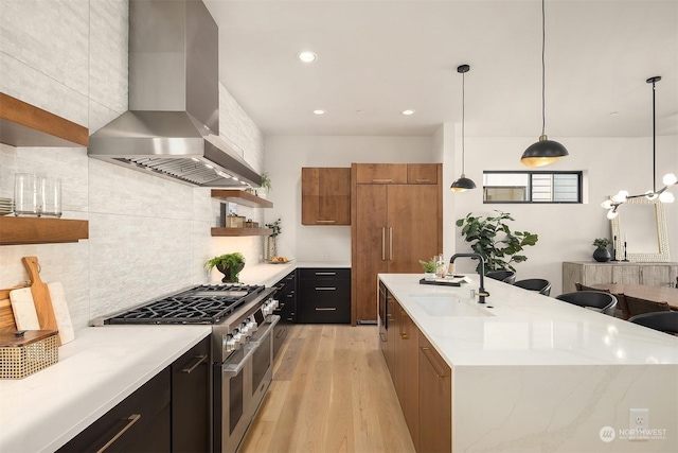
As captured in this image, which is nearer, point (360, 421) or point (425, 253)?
point (360, 421)

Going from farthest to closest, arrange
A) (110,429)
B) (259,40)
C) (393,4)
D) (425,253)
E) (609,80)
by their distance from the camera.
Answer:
1. (425,253)
2. (609,80)
3. (259,40)
4. (393,4)
5. (110,429)

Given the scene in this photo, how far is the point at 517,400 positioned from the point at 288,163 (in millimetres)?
5199

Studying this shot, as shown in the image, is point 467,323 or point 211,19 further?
point 211,19

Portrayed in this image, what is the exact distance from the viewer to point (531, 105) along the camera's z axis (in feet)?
14.8

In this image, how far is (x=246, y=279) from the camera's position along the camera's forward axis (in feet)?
11.8

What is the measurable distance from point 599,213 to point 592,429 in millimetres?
5941

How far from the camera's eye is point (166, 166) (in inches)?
86.7

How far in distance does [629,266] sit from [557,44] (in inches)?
164

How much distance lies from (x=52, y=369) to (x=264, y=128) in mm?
4782

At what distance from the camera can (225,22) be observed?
8.83ft

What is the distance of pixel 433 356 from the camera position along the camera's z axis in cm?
160

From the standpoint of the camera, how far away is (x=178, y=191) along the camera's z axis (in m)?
2.85

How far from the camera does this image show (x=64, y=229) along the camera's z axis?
1.31 m

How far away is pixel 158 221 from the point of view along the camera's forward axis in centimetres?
254

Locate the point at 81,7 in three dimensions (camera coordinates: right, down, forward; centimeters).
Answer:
(-126, -106, 177)

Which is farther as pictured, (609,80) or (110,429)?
(609,80)

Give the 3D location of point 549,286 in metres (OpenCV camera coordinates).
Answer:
(1.98, 0.57, 3.42)

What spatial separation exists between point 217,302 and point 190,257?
0.93m

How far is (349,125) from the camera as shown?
17.7 ft

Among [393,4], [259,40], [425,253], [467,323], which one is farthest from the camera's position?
[425,253]

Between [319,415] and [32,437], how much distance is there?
2126 mm

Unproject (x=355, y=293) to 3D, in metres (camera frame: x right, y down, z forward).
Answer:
(0.24, 0.98, 5.34)
